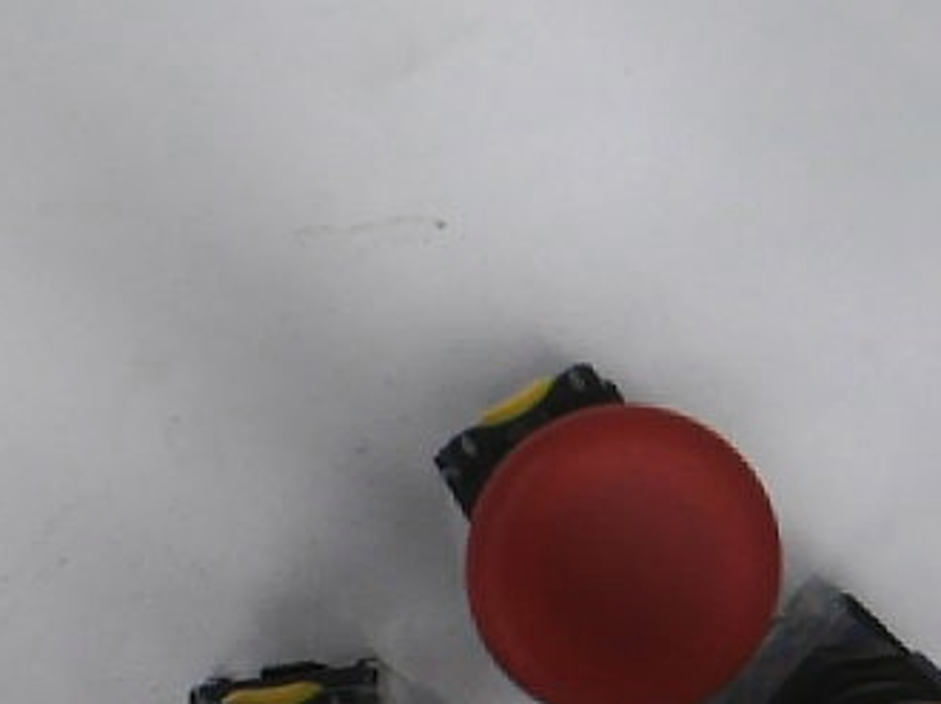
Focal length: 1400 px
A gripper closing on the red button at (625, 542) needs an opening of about thirty-nine millimetres.
